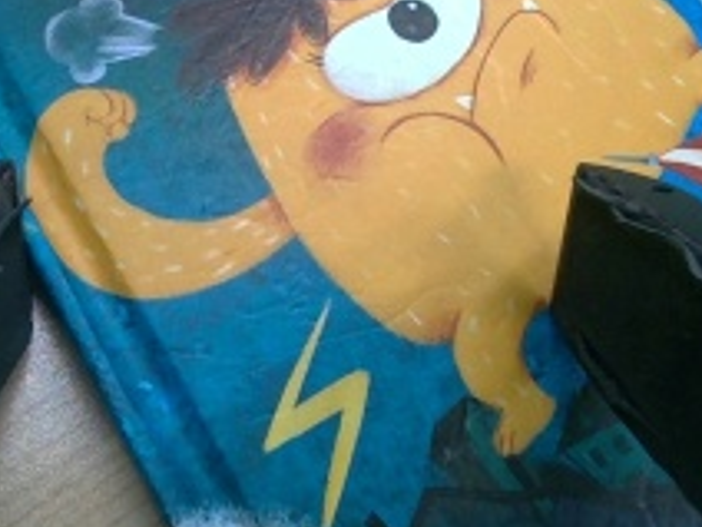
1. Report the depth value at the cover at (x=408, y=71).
10.5 cm
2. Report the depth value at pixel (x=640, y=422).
8.4 cm
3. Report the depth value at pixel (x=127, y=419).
7.9 cm
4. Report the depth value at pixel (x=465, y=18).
11.1 cm
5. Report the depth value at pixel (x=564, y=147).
10.9 cm
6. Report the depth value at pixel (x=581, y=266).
9.0 cm
